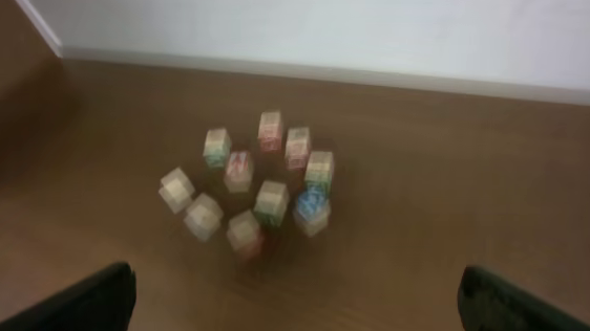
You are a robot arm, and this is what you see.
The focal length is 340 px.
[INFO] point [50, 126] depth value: 26.4 in.
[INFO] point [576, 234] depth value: 14.1 in.
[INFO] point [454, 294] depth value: 13.4 in.
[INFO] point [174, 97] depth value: 26.1 in.
